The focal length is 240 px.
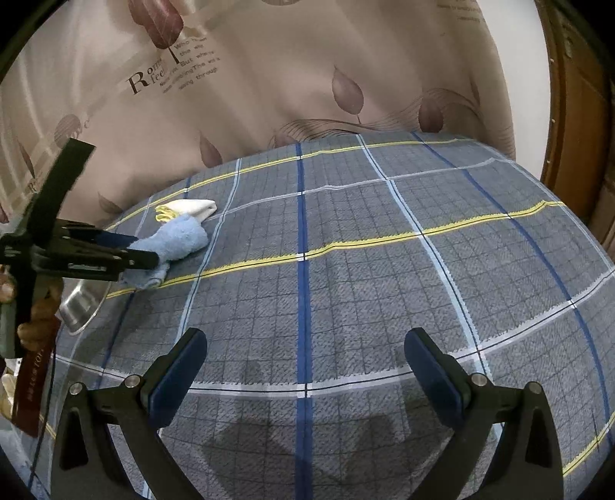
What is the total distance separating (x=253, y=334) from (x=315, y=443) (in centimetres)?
8.2

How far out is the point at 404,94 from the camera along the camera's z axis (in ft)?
1.024

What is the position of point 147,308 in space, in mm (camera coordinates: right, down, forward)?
(-161, 48, 197)

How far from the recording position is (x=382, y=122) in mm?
355

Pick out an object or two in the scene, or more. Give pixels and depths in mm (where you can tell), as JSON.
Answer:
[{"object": "towel", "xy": [181, 239], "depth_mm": 225}, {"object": "steel bowl", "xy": [83, 304]}, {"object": "plush toy", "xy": [35, 315]}, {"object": "folded cloth", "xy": [188, 210]}, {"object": "beige curtain", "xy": [308, 77], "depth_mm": 297}]

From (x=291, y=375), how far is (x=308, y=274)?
0.257 feet

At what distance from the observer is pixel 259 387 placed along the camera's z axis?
12.3 cm

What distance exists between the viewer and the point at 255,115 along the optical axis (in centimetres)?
33.1

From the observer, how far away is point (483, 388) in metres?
0.053

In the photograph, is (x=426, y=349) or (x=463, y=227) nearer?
(x=426, y=349)

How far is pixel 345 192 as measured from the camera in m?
0.252

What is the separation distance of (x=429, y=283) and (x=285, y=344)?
0.341 feet

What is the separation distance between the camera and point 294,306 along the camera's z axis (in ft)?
0.531

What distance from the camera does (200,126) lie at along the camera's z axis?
0.332 meters

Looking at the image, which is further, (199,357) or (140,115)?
(140,115)

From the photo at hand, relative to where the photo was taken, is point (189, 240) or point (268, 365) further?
point (189, 240)

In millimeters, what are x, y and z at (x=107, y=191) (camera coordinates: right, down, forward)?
(-436, -153, 367)

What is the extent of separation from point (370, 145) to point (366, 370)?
33.0cm
